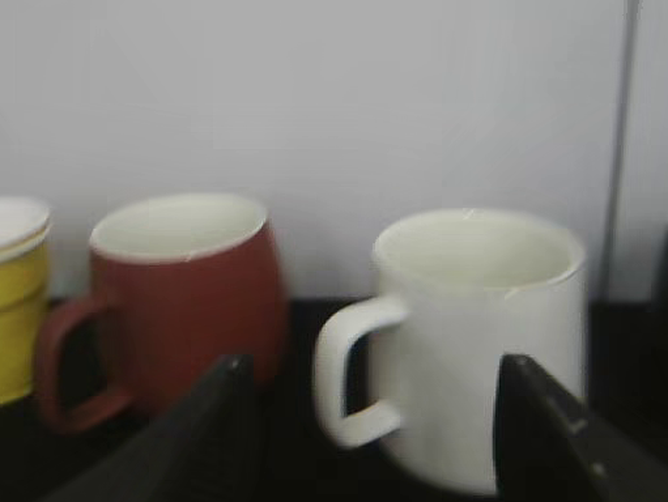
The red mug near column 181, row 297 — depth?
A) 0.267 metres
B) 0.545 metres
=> A
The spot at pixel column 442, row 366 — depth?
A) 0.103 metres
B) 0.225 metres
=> B
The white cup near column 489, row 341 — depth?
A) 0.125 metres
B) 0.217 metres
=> B
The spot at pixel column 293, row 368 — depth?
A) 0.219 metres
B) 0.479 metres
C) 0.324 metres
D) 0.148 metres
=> C
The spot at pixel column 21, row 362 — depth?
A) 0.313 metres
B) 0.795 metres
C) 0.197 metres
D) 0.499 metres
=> A
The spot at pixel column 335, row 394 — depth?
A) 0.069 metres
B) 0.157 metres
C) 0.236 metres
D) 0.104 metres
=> C
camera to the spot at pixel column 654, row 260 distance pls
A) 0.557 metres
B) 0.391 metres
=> B
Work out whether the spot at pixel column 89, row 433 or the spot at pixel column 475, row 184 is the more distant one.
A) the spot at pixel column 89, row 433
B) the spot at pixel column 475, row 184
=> B
